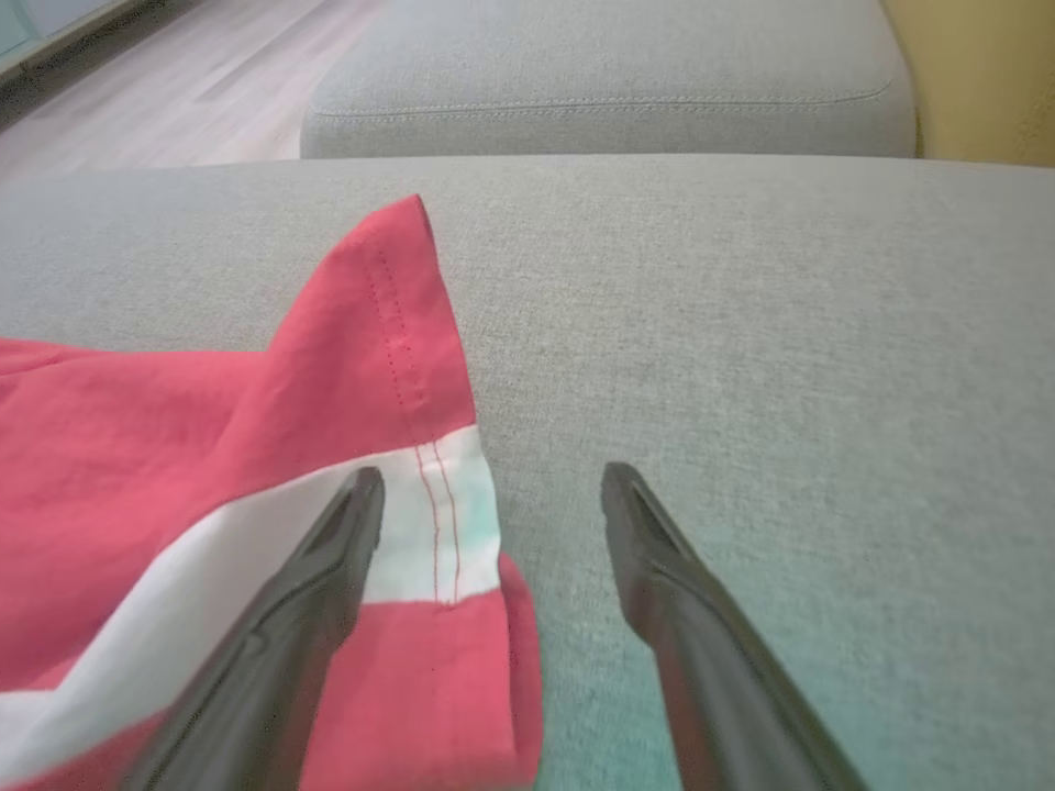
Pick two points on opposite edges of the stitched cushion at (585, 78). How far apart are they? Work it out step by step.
Physical size ≈ 51.7 cm
Edges: (322, 79), (911, 78)
Size in the image = √((911 - 322)² + (79 - 78)²) = 589 px
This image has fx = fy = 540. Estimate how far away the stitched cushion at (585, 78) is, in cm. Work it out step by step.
Distance = focal length × physical size / size in the image = 540 × 51.7 / 589 = 47.4 cm
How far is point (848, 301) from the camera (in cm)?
19.5
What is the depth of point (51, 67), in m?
2.011
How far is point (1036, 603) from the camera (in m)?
0.127
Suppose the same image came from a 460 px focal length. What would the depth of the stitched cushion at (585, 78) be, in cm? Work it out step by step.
Distance = focal length × physical size / size in the image = 460 × 51.7 / 589 = 40.4 cm
